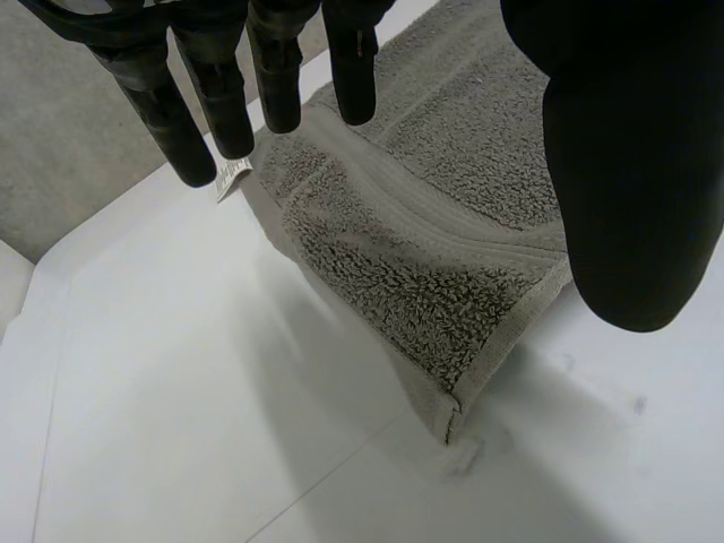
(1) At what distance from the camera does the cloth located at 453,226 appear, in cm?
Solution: about 22.8 centimetres
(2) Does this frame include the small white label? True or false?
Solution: true
